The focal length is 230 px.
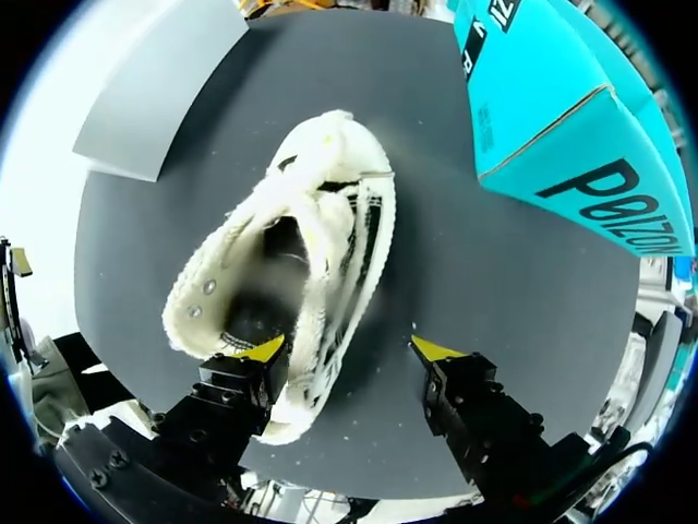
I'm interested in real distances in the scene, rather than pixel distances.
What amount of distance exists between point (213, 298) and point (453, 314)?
6.94 inches

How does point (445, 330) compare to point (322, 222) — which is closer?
point (322, 222)

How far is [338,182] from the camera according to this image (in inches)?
4.57

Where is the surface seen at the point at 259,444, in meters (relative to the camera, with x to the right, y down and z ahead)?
(-0.106, 0.218, 0.189)

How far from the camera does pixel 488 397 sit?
0.194 feet

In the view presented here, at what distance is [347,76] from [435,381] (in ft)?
0.87

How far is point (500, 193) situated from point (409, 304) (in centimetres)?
13.0

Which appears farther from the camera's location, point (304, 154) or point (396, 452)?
point (396, 452)

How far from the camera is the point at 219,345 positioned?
119mm

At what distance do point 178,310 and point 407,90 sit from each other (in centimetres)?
26.1

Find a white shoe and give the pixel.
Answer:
(285, 273)

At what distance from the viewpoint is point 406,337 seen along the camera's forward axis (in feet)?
0.58

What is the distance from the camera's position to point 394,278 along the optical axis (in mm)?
180

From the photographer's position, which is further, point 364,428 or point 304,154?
point 364,428

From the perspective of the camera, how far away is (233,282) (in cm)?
12.1

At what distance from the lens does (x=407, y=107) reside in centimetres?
18.1

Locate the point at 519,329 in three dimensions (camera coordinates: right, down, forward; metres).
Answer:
(0.162, 0.067, 0.169)

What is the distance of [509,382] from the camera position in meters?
0.17
